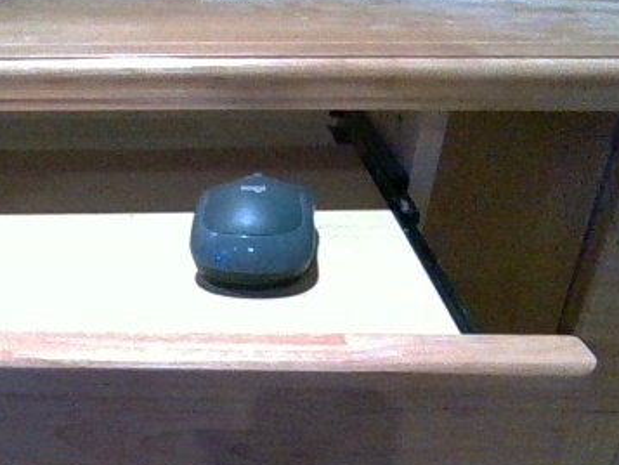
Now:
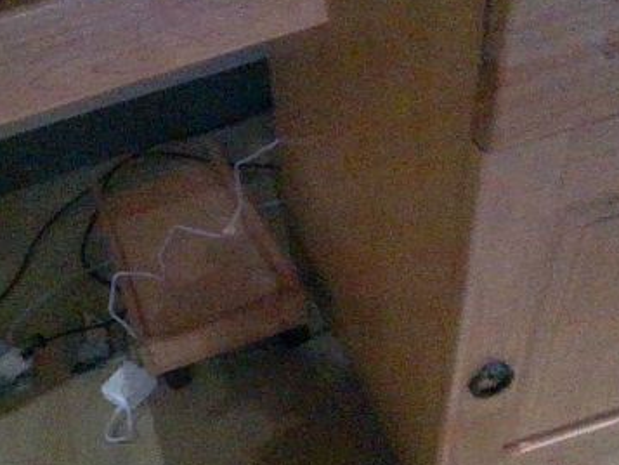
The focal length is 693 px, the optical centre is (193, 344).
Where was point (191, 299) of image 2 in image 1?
hidden
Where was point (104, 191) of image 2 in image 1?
hidden
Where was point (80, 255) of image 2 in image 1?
hidden
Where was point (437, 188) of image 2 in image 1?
hidden
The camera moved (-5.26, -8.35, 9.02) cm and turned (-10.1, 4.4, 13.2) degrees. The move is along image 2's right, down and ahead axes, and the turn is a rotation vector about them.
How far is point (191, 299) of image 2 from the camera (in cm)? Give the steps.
Same point in image 1: hidden, so can't triangulate
Depth by eye ≈ 108.5 cm
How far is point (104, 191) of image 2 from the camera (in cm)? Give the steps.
Same point in image 1: hidden, so can't triangulate
Depth by eye ≈ 140.8 cm
